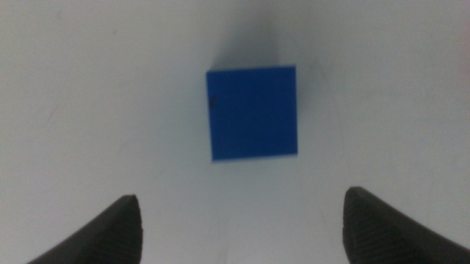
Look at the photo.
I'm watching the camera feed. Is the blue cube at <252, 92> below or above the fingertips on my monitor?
above
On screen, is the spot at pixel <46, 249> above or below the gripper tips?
below
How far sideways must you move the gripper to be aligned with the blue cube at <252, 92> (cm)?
0.6 centimetres to the right
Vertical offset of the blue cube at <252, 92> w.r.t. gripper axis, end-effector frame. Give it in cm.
2.7 centimetres up
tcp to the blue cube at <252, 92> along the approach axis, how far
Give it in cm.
7.6 centimetres
